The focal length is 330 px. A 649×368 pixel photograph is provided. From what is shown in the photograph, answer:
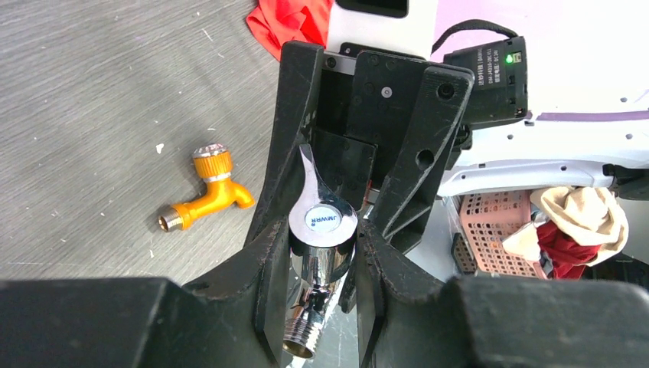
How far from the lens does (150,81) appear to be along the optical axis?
336 mm

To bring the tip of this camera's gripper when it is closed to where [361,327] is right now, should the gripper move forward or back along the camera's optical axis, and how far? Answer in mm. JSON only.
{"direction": "back", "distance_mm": 47}

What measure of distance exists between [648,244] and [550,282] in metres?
1.141

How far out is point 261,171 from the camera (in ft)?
1.410

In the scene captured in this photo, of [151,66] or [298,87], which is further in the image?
[151,66]

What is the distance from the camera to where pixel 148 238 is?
320mm

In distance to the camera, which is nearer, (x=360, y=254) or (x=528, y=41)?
(x=360, y=254)

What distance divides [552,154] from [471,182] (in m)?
0.122

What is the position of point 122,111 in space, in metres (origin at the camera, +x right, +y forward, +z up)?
(-0.193, 0.313, 0.071)

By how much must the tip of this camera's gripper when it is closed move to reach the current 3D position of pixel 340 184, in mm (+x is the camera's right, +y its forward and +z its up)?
(12, 51, 19)

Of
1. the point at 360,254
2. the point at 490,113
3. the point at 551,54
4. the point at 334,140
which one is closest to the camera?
the point at 360,254

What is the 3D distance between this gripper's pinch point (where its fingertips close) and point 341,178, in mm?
56

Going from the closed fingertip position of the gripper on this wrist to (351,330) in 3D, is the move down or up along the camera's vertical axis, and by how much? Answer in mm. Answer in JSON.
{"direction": "down", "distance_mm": 213}

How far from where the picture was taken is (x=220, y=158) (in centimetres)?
34.6

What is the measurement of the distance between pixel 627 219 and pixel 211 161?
1.018 m

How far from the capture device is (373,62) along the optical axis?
0.554 ft

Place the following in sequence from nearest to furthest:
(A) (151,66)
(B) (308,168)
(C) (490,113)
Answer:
(B) (308,168)
(C) (490,113)
(A) (151,66)

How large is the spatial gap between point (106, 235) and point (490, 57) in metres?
0.340

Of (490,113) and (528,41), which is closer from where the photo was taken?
(490,113)

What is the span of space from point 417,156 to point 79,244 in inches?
11.32

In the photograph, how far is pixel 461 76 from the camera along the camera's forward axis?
0.491 ft

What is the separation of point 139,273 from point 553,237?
0.873m

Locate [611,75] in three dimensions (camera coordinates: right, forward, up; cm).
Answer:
(48.4, 55.2, 18.6)

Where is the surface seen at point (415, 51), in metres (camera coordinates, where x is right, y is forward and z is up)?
(0.048, 0.173, 0.071)

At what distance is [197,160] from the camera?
0.344 meters

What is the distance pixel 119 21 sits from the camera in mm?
319

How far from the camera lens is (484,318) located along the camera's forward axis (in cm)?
3.2
